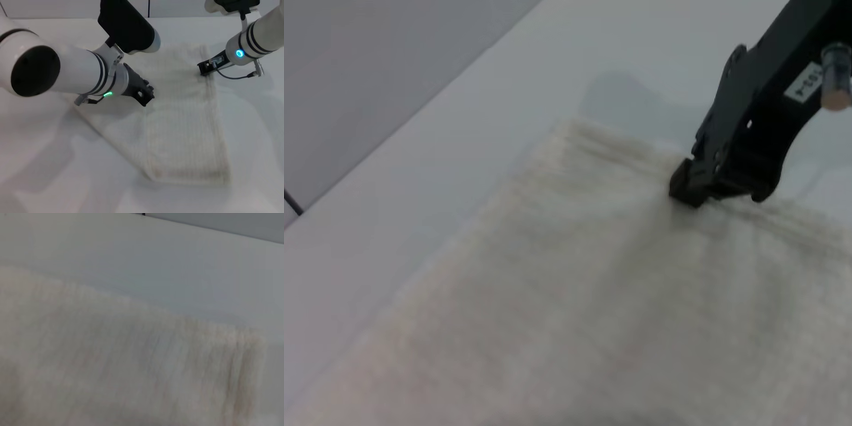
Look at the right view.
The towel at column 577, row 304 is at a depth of 32.9 centimeters.
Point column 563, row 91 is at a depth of 44.6 centimeters.
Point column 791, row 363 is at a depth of 28.8 centimeters.
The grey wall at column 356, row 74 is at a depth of 40.2 centimeters.
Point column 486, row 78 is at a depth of 47.4 centimeters.
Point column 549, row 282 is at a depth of 34.1 centimeters.
